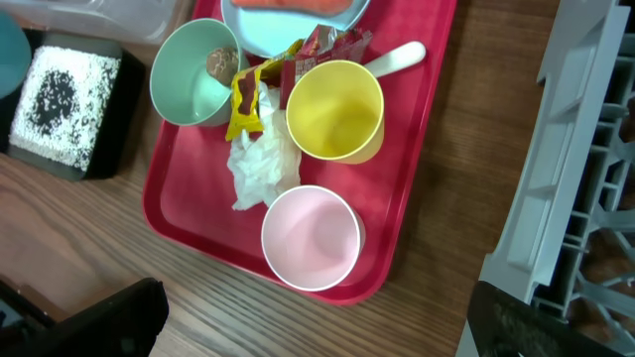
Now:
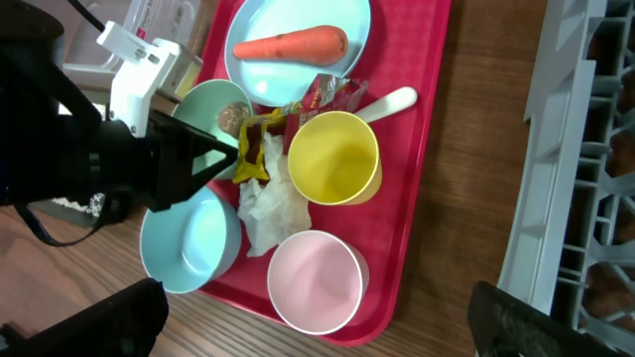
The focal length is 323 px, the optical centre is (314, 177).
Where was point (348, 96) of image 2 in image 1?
[349, 46]
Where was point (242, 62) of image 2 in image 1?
[239, 10]
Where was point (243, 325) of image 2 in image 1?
[236, 283]
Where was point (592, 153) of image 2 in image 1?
[609, 116]
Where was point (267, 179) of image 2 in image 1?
[260, 132]
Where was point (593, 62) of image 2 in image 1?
[627, 10]
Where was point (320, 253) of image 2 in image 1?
[318, 210]
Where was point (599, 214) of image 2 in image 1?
[607, 180]
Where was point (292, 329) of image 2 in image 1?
[284, 287]
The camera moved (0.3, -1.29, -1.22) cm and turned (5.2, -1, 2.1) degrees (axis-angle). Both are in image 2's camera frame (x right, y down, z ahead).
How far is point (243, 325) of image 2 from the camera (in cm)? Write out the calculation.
In image 1: (236, 283)
Lens distortion: small
Without the rotation = (236, 283) rotated by (-5.2, 1, -2.1) degrees = (244, 319)
Shift in y = 319 - 325 = -6 px, too small to triangulate
Depth ~ 34.9 cm
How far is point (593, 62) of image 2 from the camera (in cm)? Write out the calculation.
In image 1: (627, 10)
Lens distortion: small
Without the rotation = (627, 10) rotated by (-5.2, 1, -2.1) degrees = (619, 32)
Shift in y = 32 - 62 = -30 px
Pixels from centre = 32 - 177 = -145 px
Depth = (focal length * move down - pixels from centre * move ahead) / shift = (323 * (-1.29) - (-145) * (-1.22)) / (-30) = (-416.67 - 176.9) / (-30) = -593.57 / (-30) = 19.8 cm
